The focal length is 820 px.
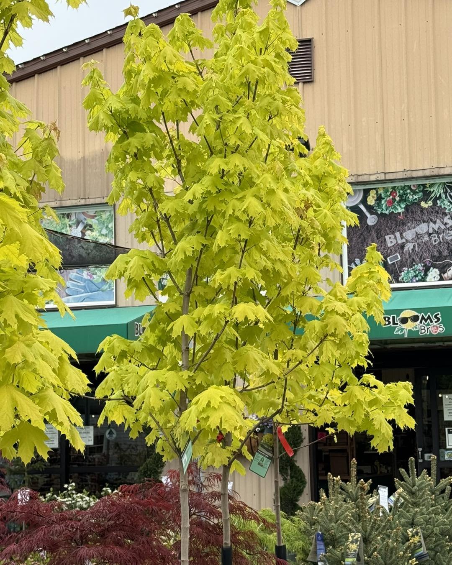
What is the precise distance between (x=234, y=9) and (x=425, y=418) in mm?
8467

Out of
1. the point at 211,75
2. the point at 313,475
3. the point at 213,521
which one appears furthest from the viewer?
the point at 313,475

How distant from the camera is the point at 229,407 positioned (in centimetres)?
557

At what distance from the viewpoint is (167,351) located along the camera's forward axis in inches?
285

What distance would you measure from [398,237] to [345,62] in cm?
311

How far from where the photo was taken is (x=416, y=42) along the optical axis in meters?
13.5

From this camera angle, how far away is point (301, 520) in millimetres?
9070

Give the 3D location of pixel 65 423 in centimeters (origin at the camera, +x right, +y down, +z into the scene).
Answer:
(-84, 74, 425)

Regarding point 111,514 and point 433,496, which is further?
point 433,496

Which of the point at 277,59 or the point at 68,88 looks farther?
the point at 68,88

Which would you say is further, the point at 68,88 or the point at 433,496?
the point at 68,88

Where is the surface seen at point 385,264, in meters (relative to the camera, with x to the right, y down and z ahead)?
(2.61, -0.30, 13.36)

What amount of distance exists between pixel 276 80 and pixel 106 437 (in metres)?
9.60

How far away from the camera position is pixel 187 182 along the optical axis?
6848mm

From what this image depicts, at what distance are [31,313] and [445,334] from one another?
8070 mm

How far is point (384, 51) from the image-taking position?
1359 centimetres

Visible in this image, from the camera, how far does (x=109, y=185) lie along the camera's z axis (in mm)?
14719

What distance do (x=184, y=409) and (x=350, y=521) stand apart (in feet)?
8.26

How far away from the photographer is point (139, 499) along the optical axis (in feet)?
23.3

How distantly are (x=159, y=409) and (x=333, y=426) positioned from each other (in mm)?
9541

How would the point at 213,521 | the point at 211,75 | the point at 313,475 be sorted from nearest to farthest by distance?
the point at 211,75, the point at 213,521, the point at 313,475

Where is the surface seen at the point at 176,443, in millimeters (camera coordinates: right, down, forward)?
(-395, 1289, 6543)

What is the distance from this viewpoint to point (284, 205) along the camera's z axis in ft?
20.5
